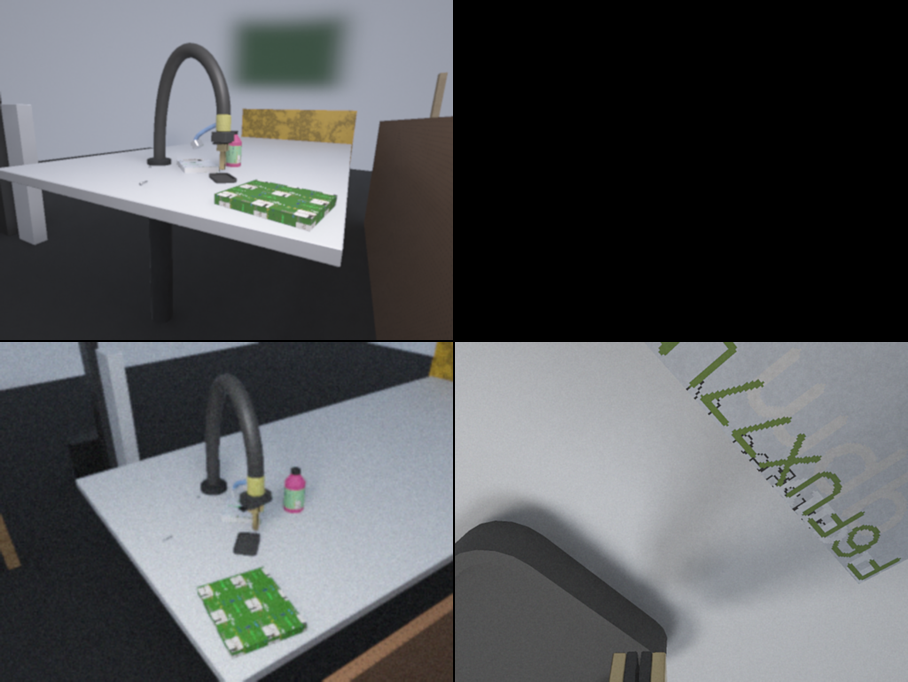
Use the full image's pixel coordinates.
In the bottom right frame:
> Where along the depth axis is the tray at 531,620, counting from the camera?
11.4 centimetres, roughly.
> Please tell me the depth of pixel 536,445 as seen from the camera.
Close to 8.8 centimetres.
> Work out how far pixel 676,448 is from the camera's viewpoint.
Somewhere near 8.8 centimetres.
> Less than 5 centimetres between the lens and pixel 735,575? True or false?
False.
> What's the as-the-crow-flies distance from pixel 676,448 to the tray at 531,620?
Just about 6.4 centimetres.
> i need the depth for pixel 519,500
Estimated at 9.6 centimetres.
